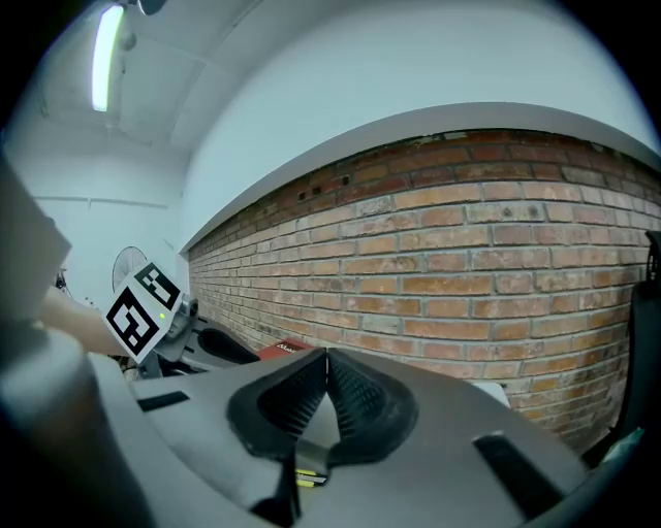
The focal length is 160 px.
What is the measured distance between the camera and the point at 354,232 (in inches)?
18.27

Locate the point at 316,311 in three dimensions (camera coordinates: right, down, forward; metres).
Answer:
(-0.051, 0.165, 0.540)

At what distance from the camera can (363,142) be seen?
1.181ft

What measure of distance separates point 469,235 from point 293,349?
25.13 inches

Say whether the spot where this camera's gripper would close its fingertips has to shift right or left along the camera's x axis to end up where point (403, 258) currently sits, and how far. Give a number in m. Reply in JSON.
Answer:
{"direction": "right", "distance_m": 0.198}

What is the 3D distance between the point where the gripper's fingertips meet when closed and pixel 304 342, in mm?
535

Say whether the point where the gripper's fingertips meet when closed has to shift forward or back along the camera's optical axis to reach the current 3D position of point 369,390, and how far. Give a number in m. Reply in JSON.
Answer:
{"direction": "back", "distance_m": 0.043}

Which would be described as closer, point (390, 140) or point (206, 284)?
point (390, 140)

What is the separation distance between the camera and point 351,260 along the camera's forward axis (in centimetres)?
47.0

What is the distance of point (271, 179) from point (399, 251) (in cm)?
50.8

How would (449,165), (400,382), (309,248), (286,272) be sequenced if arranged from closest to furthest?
(400,382), (449,165), (309,248), (286,272)

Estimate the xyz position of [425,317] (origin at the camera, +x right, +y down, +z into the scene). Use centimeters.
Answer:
(24.3, 13.3, 35.7)

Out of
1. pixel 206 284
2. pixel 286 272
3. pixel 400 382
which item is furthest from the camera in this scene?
pixel 206 284

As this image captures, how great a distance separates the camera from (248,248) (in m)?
0.783

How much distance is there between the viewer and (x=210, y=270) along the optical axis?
1155 millimetres

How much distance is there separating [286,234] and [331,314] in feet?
1.182

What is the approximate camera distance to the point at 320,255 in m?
0.530

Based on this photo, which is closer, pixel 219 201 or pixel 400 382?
pixel 400 382

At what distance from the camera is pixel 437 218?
34.1cm

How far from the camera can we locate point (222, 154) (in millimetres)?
771

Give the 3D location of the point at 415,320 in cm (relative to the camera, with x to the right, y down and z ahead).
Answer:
(22.3, 14.4, 37.0)

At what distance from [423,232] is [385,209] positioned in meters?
0.122

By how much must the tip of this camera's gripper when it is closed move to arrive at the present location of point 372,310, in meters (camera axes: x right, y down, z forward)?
(0.127, 0.079, 0.328)

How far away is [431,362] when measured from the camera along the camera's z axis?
1.112ft

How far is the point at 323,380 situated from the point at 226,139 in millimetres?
1342

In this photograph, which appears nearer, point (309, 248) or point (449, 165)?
point (449, 165)

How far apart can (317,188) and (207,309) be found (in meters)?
1.522
